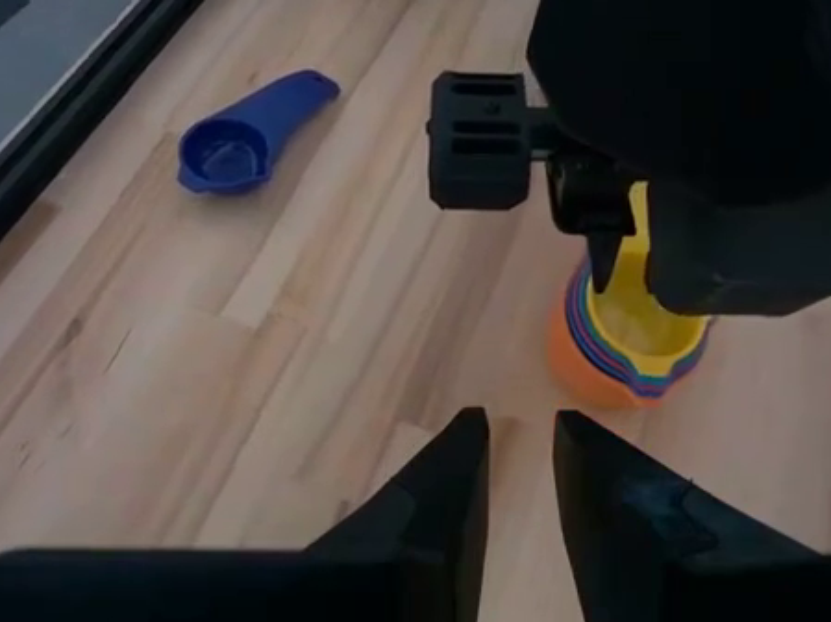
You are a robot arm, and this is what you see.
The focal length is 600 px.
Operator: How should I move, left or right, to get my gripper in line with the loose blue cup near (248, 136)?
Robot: Left for the loose blue cup near (248, 136).
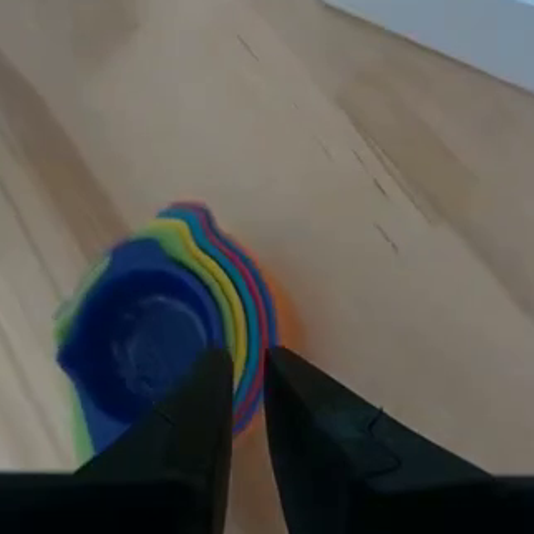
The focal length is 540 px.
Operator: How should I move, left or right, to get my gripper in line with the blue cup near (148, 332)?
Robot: Left for the blue cup near (148, 332).
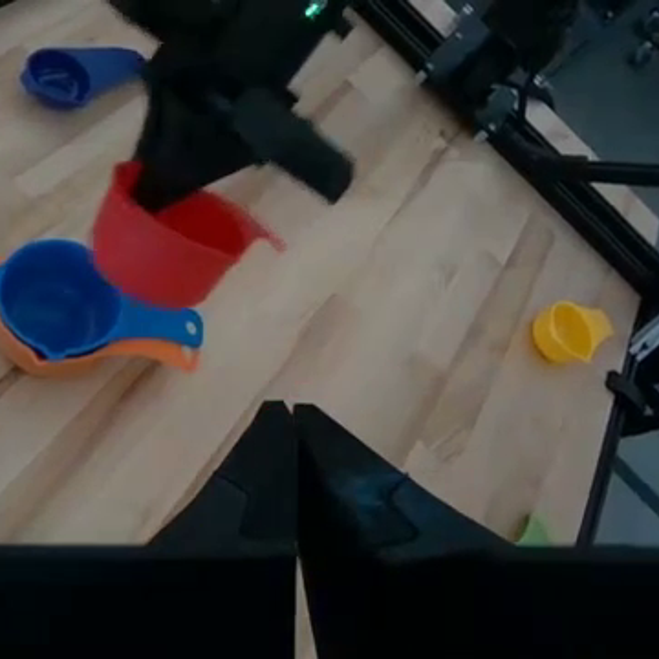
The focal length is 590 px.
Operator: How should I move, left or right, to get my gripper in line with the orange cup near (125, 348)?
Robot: Left for the orange cup near (125, 348).
